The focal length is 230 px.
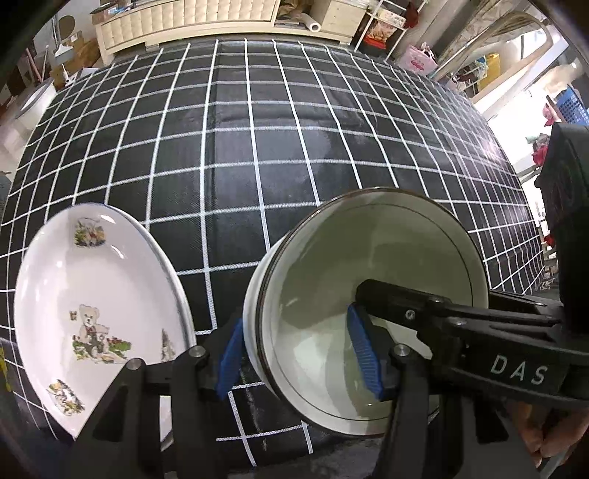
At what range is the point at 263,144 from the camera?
0.596 feet

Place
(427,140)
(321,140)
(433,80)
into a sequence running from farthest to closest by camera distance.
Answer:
(433,80)
(427,140)
(321,140)

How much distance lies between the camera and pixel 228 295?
0.463 ft

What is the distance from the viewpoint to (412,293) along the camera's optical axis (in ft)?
0.311

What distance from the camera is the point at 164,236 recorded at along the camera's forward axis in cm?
14.0

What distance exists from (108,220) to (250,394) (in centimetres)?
14.6

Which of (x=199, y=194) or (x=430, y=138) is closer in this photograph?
(x=199, y=194)

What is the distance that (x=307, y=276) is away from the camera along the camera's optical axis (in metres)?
0.113

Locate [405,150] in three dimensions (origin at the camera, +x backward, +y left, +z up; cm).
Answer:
(-22.9, -12.7, 11.4)

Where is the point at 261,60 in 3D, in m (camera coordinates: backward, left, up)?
(-0.226, 0.049, 0.254)

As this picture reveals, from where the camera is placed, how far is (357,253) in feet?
0.388

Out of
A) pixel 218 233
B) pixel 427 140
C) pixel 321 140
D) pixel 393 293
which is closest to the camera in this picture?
pixel 393 293

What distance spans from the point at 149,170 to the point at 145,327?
4.87 inches

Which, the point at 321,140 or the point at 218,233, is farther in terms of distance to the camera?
the point at 321,140

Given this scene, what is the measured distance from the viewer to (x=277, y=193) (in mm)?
171

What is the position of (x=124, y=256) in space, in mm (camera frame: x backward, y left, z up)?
(-112, 110, -6)

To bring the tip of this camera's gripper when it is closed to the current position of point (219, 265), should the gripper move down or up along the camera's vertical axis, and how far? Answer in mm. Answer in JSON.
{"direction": "up", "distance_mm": 23}

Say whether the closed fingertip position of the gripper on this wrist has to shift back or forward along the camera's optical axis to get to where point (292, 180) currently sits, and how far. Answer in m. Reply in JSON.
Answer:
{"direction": "forward", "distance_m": 0.047}

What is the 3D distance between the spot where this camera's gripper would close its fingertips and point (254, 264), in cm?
4.3

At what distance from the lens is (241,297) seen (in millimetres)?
143

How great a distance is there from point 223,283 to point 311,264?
0.215 feet

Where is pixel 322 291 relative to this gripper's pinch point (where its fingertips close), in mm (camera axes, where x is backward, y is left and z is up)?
(14, -13, 12)

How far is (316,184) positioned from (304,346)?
127 mm

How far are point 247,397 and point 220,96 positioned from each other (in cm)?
27.1

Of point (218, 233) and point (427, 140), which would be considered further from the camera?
point (427, 140)

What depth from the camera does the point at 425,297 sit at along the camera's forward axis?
8.9cm

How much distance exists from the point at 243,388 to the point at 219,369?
0.238ft
